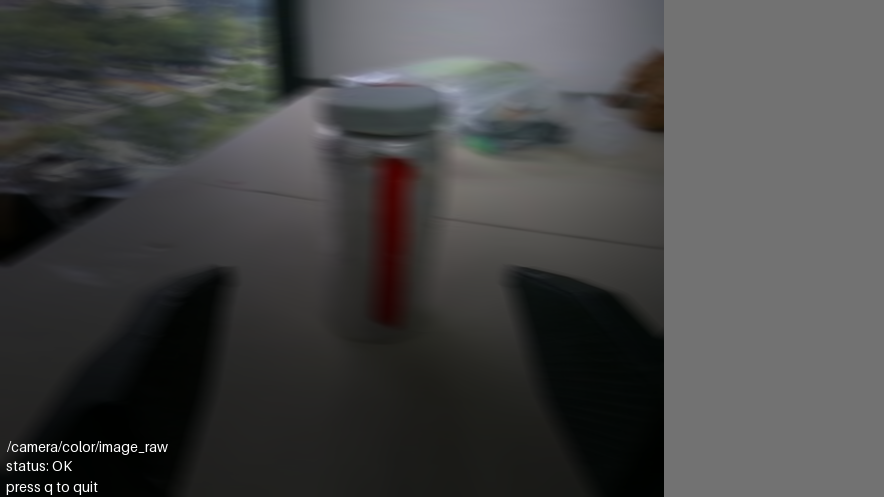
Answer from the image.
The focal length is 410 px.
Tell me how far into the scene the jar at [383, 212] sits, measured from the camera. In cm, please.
16.0 cm.
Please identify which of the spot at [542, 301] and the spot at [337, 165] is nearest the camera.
The spot at [542, 301].
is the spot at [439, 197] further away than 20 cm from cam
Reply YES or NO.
NO.
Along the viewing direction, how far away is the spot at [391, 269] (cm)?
17.3 cm.
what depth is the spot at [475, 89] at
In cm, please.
43.9 cm.
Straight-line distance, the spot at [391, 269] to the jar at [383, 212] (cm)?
2.7 cm.
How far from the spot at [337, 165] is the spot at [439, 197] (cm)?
4.4 cm.
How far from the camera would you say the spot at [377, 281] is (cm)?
17.6 cm.
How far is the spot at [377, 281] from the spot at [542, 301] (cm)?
9.5 cm.
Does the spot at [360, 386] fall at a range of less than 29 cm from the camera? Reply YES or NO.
YES.
